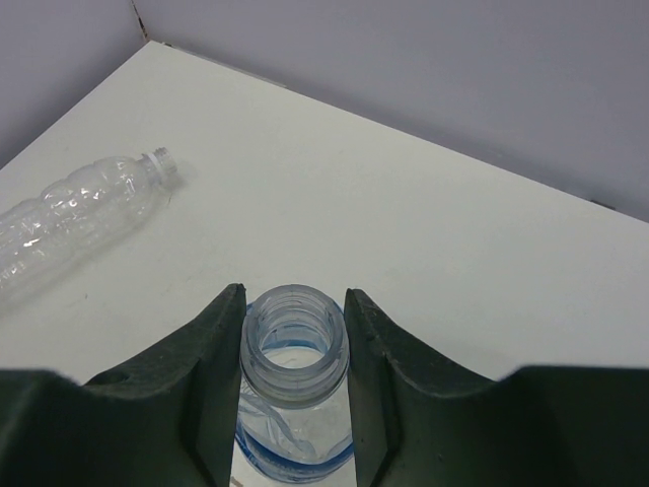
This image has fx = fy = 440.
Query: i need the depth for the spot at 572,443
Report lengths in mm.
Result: 32 millimetres
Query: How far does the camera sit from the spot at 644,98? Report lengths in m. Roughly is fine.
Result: 0.33 metres
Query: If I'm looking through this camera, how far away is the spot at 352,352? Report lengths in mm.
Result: 123 millimetres
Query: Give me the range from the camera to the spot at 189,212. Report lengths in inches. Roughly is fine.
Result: 16 inches
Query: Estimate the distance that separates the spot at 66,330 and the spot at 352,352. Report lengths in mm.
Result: 326 millimetres
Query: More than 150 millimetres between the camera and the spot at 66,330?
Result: yes
